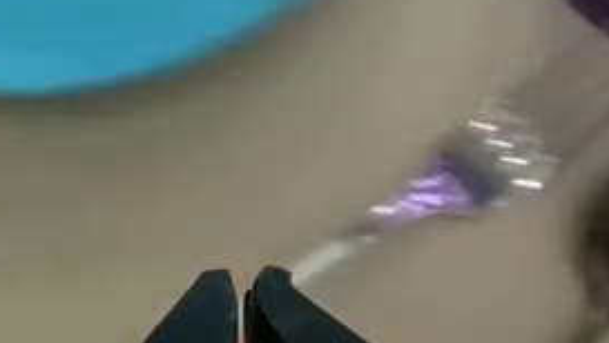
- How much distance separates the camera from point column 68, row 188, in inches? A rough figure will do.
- 9 inches
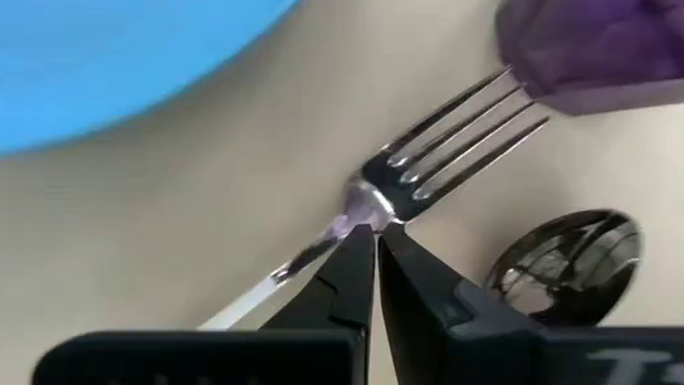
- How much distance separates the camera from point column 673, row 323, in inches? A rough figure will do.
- 6 inches
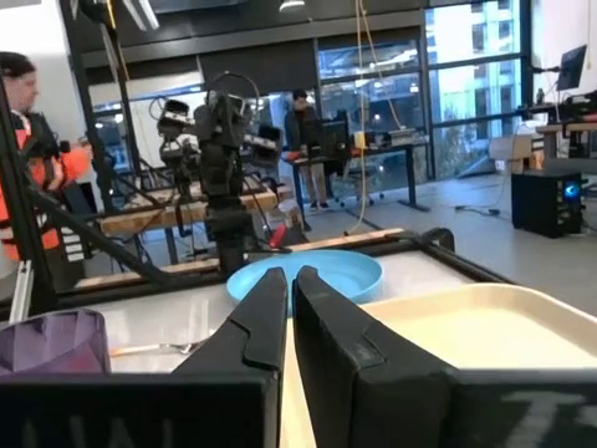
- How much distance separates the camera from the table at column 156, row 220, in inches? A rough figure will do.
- 64 inches
